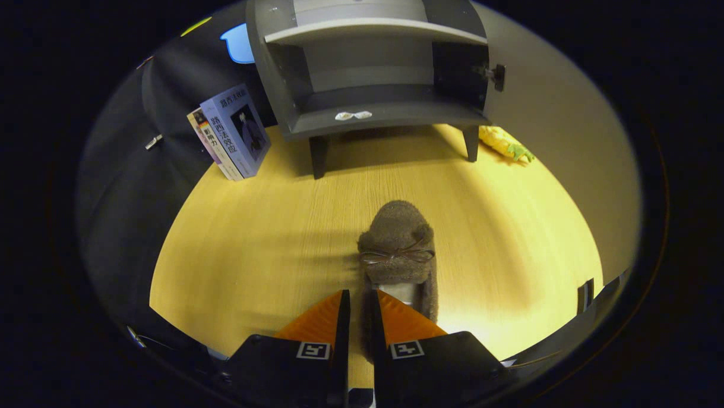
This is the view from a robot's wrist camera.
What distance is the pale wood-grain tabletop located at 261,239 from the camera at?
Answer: 29.4 cm
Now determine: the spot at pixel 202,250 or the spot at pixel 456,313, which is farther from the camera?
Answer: the spot at pixel 202,250
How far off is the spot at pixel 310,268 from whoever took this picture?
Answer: 25.3 cm
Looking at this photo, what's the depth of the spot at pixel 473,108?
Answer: 29.1 cm
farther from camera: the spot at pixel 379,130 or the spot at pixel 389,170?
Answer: the spot at pixel 379,130
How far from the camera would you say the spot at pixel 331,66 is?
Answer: 38.7 cm
